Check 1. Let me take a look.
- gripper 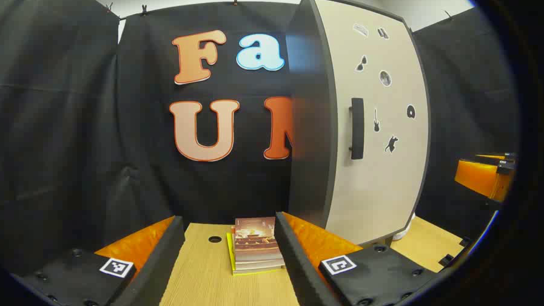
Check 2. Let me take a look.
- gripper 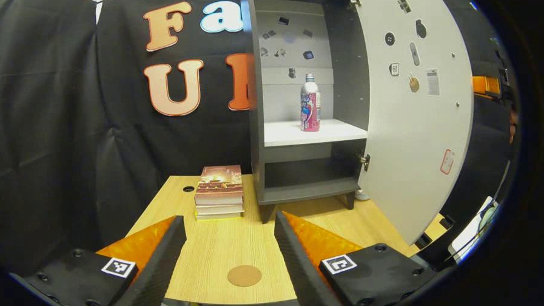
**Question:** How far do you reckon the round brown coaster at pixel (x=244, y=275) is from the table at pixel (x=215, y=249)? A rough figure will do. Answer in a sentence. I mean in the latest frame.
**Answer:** They're about 14 cm apart.

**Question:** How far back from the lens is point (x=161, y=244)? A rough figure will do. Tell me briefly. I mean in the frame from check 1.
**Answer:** Roughly 9 cm.

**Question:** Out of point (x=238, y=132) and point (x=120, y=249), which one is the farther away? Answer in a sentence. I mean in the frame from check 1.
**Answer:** Point (x=238, y=132) lies farther out.

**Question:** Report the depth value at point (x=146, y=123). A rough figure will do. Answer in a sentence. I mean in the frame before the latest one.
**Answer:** The camera is 78 cm from point (x=146, y=123).

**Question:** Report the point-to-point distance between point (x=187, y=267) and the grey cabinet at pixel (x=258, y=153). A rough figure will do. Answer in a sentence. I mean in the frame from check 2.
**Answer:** I'd say 43 cm.

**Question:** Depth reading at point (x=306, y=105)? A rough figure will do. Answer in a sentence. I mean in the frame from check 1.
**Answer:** I'd estimate 57 cm.

